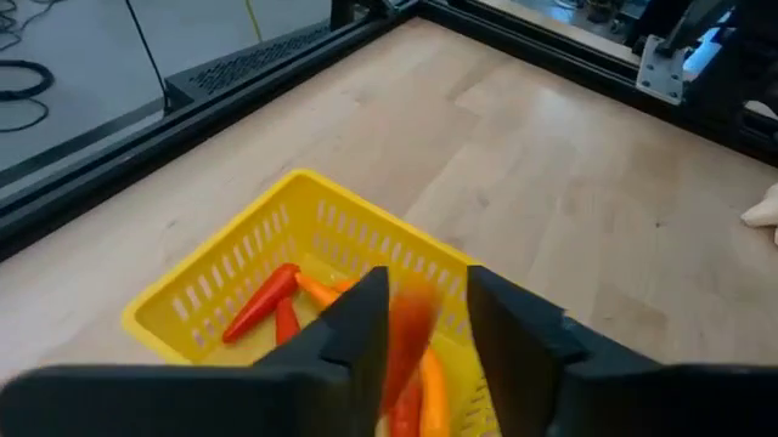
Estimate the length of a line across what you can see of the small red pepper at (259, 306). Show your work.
True size ≈ 5.2 cm
Endpoints: (227, 342), (297, 266)
Size in the image = √((297 - 227)² + (342 - 266)²) = 103 px
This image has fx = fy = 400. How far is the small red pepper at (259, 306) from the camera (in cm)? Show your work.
Depth = focal length × true size / size in the image = 400 × 5.2 / 103 = 20.2 cm
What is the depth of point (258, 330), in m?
0.20
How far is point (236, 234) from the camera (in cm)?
18.4
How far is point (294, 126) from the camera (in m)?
0.33
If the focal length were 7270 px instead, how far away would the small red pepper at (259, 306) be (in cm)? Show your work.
Depth = focal length × true size / size in the image = 7270 × 5.2 / 103 = 367.0 cm
